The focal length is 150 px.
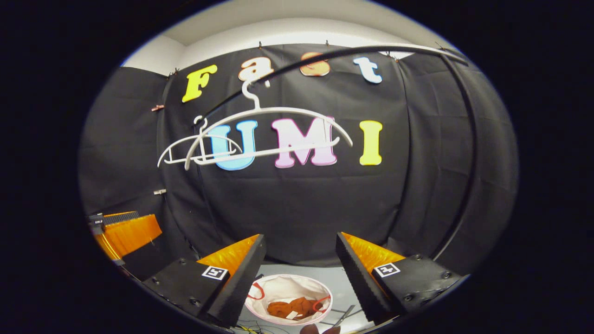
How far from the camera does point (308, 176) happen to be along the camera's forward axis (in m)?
0.80

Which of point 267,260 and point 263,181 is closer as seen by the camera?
point 263,181

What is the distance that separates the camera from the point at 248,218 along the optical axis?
838mm

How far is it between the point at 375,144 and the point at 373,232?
71.5 centimetres

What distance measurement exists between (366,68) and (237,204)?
53.87 inches

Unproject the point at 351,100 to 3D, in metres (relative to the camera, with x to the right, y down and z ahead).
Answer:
(0.319, -0.481, 0.761)

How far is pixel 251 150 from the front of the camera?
2.558 ft

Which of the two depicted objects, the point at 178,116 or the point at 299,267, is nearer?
the point at 178,116

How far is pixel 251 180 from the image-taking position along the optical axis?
2.609ft

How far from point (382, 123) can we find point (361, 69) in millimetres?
474

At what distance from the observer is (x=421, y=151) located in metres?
0.74

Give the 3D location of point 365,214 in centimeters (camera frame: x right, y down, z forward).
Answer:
(44.1, 32.5, 86.4)

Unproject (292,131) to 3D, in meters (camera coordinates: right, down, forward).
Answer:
(-0.029, -0.240, 0.764)

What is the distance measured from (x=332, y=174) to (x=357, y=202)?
26.1 centimetres

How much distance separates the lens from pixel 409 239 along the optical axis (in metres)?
0.80

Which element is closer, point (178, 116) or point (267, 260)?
point (178, 116)

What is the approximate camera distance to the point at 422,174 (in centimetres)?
74.7

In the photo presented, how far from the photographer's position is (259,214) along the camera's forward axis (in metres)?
0.83

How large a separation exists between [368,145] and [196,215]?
1.27m

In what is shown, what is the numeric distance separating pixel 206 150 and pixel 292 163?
1.765 feet

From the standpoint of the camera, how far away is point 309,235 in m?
0.88
